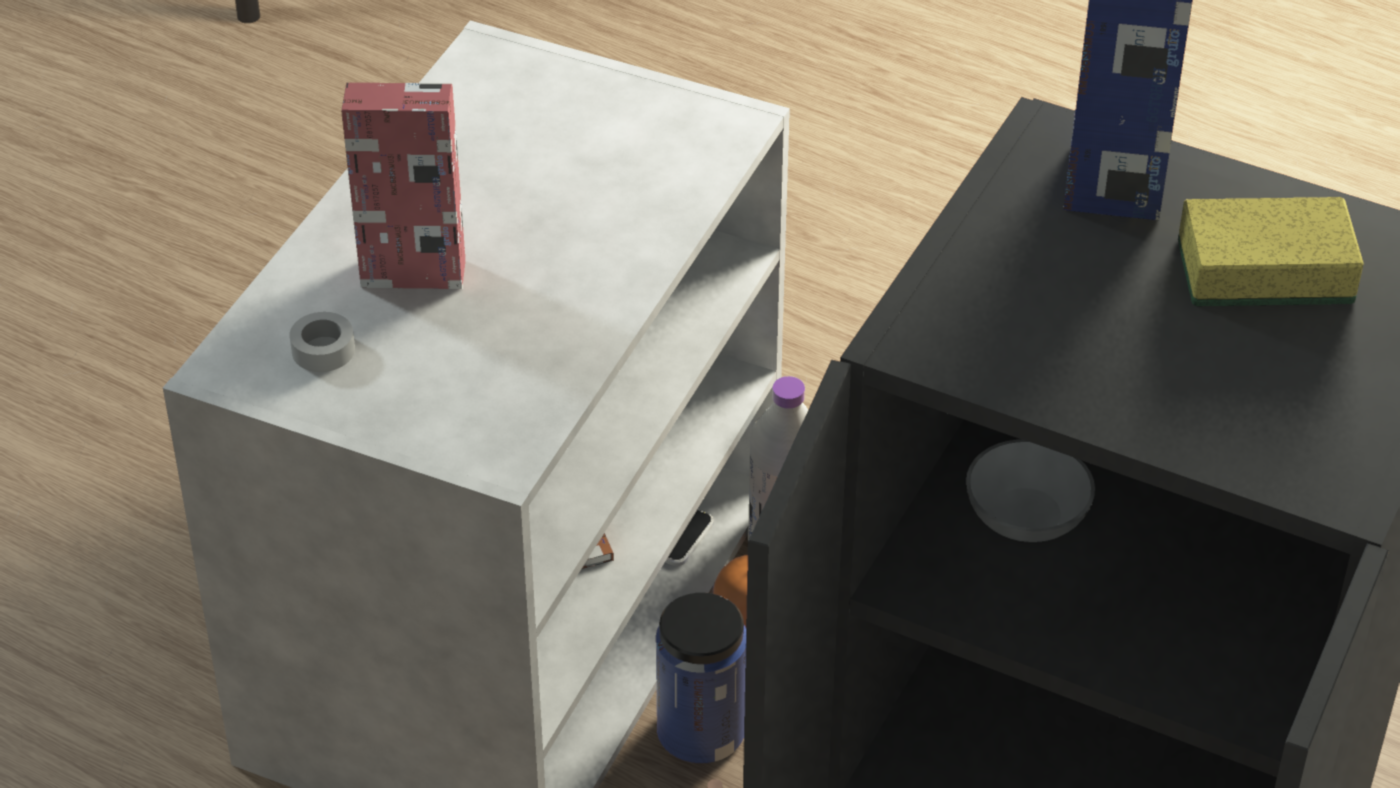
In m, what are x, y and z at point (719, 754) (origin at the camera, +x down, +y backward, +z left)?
(0.327, -2.541, -0.018)

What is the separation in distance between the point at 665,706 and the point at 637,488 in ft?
0.668

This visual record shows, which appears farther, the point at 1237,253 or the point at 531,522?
the point at 531,522

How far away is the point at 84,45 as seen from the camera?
3.323 meters

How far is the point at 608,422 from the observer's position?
2411mm

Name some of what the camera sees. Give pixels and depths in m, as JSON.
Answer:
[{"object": "jar", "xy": [700, 677], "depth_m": 2.460}]

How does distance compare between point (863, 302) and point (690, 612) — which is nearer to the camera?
point (690, 612)

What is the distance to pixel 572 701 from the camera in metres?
2.388

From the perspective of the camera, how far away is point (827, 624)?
2.029 meters

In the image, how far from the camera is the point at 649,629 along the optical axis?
8.697 feet

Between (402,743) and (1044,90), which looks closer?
(402,743)

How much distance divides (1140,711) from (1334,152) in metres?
1.373

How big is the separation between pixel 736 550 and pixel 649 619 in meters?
0.128

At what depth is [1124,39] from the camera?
1884 millimetres

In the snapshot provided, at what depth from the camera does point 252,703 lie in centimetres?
246.6

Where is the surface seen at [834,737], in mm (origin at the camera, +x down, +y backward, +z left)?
(265, -2159, -104)

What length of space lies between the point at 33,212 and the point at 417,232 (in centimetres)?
99.0

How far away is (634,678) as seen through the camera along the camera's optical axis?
2607mm
